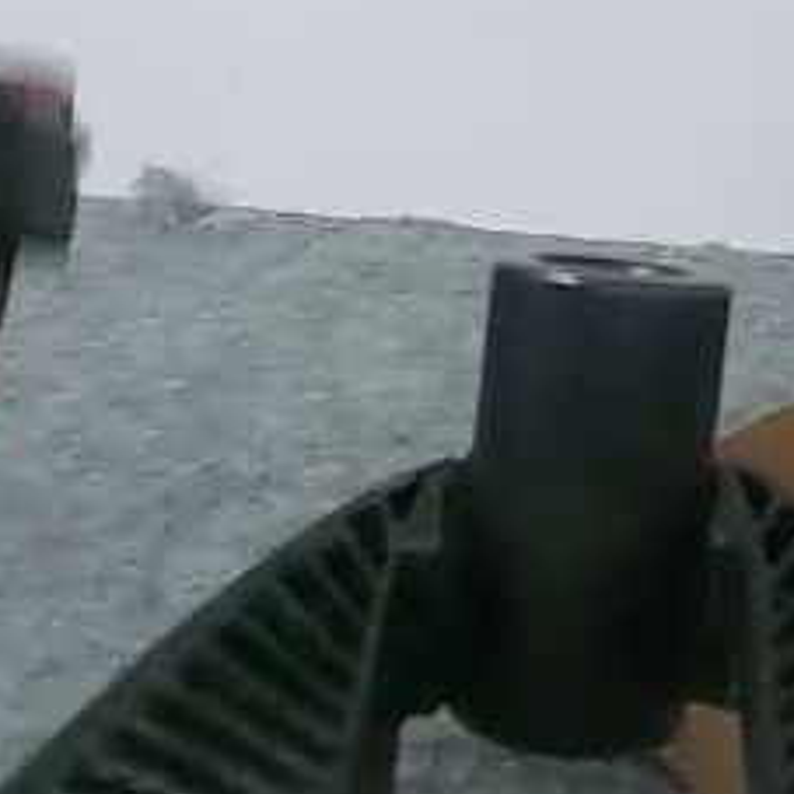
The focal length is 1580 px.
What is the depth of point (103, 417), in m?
0.387
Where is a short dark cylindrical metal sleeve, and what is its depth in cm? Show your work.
Pixel: (589, 477)
Opposite edges: (464, 494), (707, 519)
Span in pixels = √((707 − 464)² + (519 − 494)²) = 244 px
Physical span ≈ 1.9 cm
Depth = focal length × physical span / span in pixels = 1580 × 1.9 / 244 = 12.3 cm
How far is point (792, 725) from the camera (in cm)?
9.5
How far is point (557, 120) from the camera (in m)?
0.479
